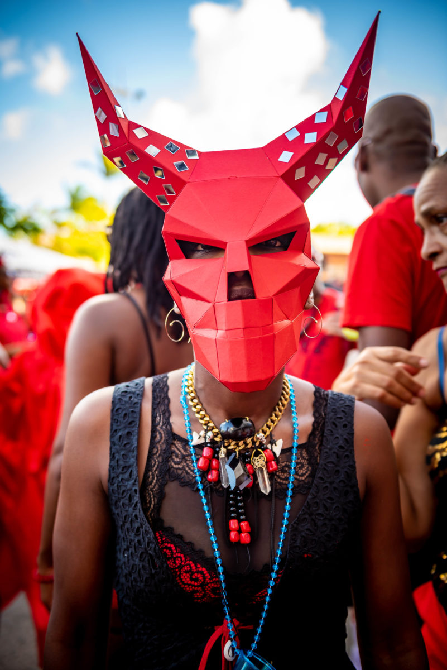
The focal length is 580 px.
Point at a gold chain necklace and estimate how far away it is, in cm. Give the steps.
Position in the image: (248, 441)
Opposite edges: (192, 410), (277, 423)
Apparent size = sqrt((277 - 192)^2 + (423 - 410)^2) = 86 px
True size ≈ 10.7 cm
Distance from the camera = focal length * true size / apparent size = 580 * 10.7 / 86 = 72.2 cm
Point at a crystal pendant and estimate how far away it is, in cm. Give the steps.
Position in the image: (261, 472)
Opposite edges: (256, 449), (266, 495)
Apparent size = sqrt((266 - 256)^2 + (495 - 449)^2) = 47 px
True size ≈ 5.7 cm
Distance from the camera = focal length * true size / apparent size = 580 * 5.7 / 47 = 70.3 cm
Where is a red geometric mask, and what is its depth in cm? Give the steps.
Position in the image: (239, 224)
Opposite edges: (237, 389), (239, 151)
Apparent size = sqrt((239 - 237)^2 + (389 - 151)^2) = 238 px
True size ≈ 27.3 cm
Distance from the camera = focal length * true size / apparent size = 580 * 27.3 / 238 = 66.5 cm
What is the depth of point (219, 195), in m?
0.664
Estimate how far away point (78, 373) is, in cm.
95.2
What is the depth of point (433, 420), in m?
0.907
